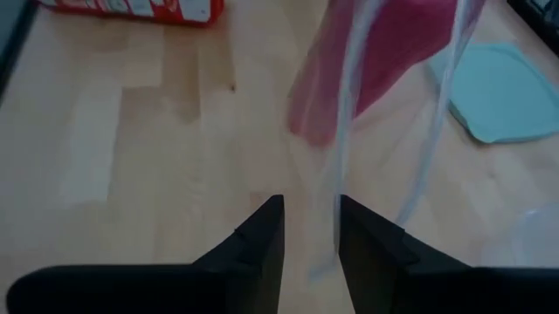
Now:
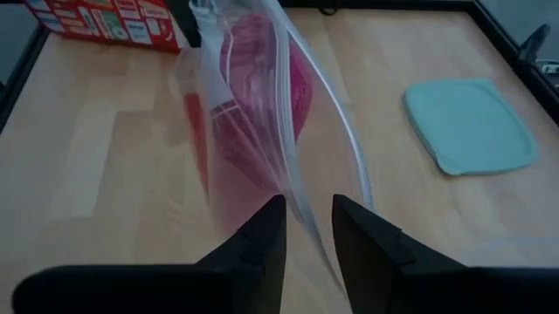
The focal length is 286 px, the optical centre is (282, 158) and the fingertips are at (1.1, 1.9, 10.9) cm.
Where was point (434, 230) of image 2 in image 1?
[471, 200]
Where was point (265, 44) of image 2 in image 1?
out of view
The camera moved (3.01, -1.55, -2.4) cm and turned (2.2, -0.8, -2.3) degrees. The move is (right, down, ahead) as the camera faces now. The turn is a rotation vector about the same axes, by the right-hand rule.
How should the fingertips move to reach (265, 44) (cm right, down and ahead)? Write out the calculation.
Same point in image 1: out of view, so can't triangulate
Depth ≈ 11.5 cm
Right of the camera = (x − centre x) × depth ÷ focal length = (265 − 282) × 11.5 ÷ 286 = -0.7 cm
Down from the camera = (y − centre y) × depth ÷ focal length = (44 − 158) × 11.5 ÷ 286 = -4.6 cm
From the fingertips = (right, down, depth) − fingertips = (-0.7, -4.6, 11.5) − (1.1, 1.9, 10.9) = (-1.8, -6.5, 0.6) cm
Between the fingers? no
